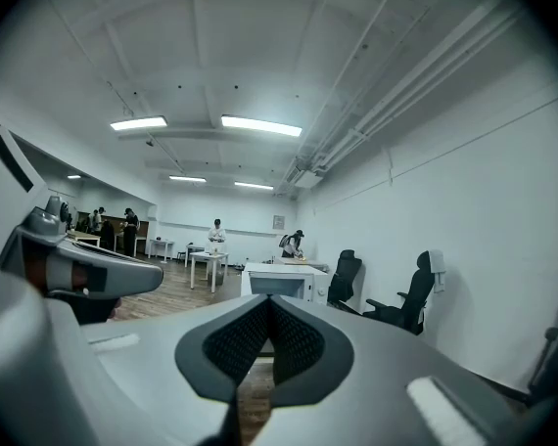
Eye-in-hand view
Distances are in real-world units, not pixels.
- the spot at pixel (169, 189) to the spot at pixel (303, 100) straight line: 5.8 meters
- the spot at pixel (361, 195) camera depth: 2.5 meters
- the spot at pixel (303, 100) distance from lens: 2.2 meters
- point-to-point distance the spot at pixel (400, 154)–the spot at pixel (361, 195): 1.0 meters
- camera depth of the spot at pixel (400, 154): 1.6 meters
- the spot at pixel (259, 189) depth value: 5.6 meters
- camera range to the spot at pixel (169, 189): 5.2 meters
